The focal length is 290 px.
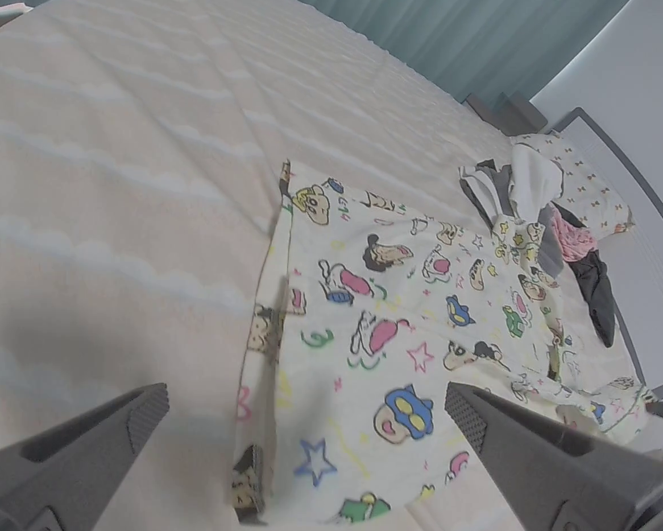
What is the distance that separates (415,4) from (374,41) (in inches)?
10.31

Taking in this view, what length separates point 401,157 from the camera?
0.451m

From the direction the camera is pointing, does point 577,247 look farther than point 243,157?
Yes

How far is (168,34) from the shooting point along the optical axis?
0.295 m

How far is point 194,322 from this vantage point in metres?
0.162

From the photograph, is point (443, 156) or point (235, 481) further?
point (443, 156)

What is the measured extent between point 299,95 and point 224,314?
340mm

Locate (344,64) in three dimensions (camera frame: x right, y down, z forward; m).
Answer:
(0.038, -0.457, 0.585)

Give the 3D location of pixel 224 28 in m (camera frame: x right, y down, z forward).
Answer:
(-0.174, -0.399, 0.384)

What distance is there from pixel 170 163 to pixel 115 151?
4.5cm

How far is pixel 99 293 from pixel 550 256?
71.2 cm

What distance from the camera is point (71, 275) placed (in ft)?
0.429

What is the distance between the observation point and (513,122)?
1.553 metres

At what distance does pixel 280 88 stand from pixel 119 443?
0.419 metres

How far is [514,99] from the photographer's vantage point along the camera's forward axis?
5.140 ft

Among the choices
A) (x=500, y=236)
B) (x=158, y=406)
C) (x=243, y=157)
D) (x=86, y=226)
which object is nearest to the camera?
(x=158, y=406)

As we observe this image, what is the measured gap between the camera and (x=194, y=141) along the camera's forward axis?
0.228 metres

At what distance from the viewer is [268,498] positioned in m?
0.102

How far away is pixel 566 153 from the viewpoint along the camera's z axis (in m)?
1.273

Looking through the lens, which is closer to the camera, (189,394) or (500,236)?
(189,394)

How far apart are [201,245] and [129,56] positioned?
0.864 feet

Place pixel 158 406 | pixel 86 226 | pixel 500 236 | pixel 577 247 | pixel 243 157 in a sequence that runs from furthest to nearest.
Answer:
pixel 577 247, pixel 500 236, pixel 243 157, pixel 86 226, pixel 158 406

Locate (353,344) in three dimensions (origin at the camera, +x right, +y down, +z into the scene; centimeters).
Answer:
(1.4, 5.0, 18.4)
